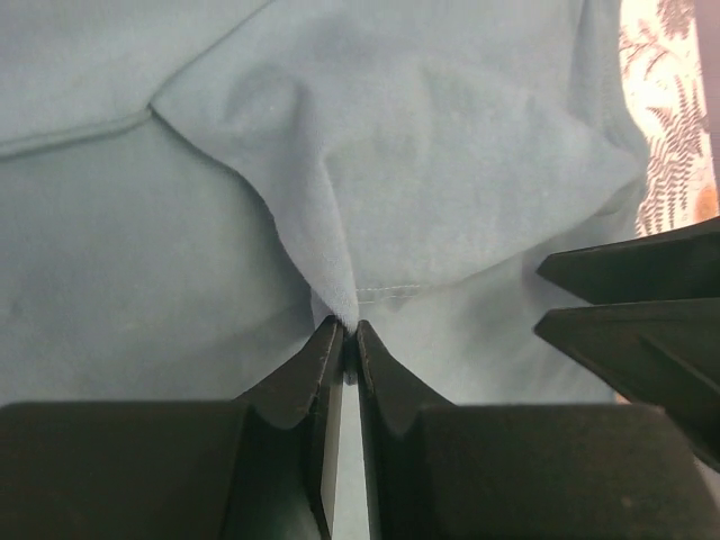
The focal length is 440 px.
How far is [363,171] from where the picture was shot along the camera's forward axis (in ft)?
0.55

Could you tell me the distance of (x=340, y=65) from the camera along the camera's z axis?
15.8 centimetres

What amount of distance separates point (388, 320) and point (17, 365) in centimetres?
13.1

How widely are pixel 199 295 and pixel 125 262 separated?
2.5 cm

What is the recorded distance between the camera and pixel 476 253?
0.19m

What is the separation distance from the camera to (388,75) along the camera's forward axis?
0.541 feet

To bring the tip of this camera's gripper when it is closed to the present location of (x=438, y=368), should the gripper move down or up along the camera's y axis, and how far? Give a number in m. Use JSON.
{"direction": "down", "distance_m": 0.027}

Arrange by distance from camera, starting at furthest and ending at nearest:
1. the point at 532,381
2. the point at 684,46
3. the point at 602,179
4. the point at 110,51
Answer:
the point at 684,46
the point at 532,381
the point at 602,179
the point at 110,51

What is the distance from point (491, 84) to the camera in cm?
18.5

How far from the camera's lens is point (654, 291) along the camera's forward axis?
0.676ft

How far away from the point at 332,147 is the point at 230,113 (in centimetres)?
3.6

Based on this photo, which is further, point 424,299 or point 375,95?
point 424,299

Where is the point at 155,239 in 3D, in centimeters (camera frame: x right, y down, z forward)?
(-6.1, -1.1, 13.8)

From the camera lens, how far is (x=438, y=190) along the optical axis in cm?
18.2

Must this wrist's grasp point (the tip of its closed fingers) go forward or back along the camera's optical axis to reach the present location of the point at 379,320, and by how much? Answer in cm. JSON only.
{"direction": "forward", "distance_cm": 4.0}

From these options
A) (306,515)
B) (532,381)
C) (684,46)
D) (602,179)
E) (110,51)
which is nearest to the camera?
(306,515)

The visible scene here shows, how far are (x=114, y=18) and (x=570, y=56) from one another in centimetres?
21.8

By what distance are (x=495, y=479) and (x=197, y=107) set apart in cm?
13.8

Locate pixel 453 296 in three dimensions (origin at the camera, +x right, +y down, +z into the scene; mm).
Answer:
(49, 11, 211)

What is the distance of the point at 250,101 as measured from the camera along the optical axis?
0.471 ft

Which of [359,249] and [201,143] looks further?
[359,249]

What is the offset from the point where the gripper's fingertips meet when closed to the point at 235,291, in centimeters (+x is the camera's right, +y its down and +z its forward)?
(-3.9, -1.2, 0.5)

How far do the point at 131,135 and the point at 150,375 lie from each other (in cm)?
7.5

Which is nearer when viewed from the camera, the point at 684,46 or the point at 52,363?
the point at 52,363

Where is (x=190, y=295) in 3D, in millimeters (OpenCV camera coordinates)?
(-53, 7, 146)

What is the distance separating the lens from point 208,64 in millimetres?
139

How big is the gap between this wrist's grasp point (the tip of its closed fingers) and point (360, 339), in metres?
0.03
